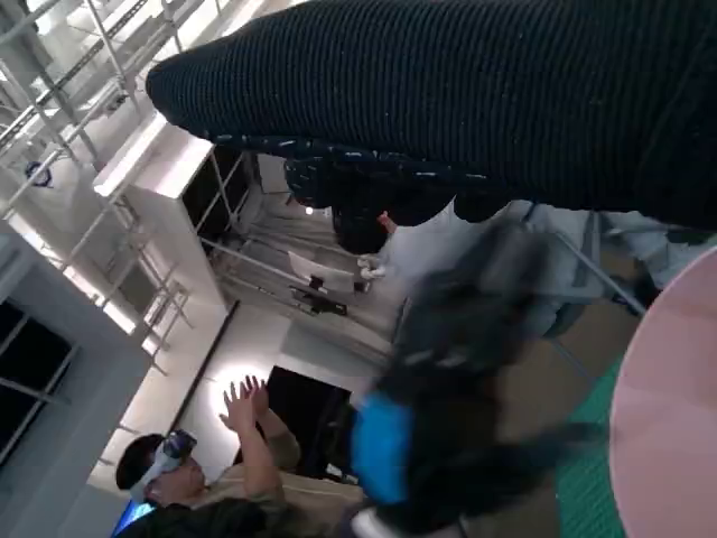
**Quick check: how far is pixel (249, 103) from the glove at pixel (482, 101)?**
4.2 cm

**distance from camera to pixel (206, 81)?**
8.5 cm

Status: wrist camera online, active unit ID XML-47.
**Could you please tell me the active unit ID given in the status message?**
XML-47

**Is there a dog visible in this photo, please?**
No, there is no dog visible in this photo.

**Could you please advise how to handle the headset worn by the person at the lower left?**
Gently, without touching the lenses

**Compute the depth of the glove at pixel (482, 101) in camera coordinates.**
7.6 cm

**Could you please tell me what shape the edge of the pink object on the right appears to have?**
The visible edge of the pink object is curved, like part of a circle.

